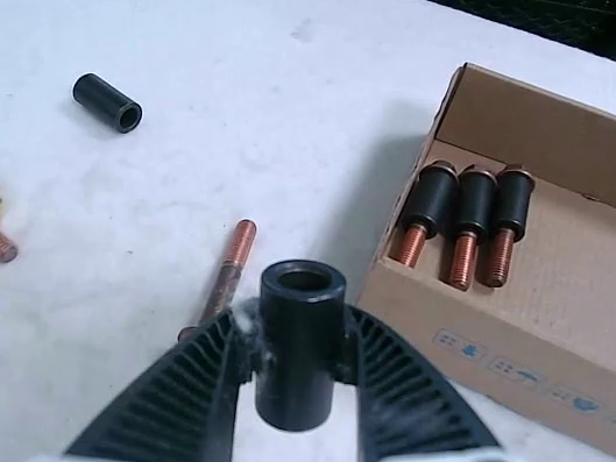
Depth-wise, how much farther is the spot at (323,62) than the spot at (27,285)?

10.7 cm

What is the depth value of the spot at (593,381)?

17.1 cm

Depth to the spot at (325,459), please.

18.6 cm

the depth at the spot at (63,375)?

19.4 cm

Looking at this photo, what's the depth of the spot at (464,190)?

24.8 cm

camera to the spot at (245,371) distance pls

12.1 cm

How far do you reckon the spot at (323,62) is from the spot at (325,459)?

22.8 cm

